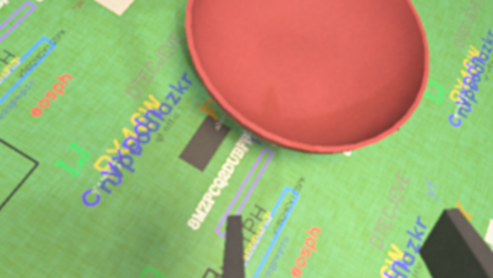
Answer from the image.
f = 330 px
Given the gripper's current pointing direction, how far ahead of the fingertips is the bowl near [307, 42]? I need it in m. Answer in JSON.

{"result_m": 0.193}

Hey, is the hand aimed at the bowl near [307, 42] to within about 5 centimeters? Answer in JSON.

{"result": true}

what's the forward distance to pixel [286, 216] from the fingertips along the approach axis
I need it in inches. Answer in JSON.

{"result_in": 3.1}

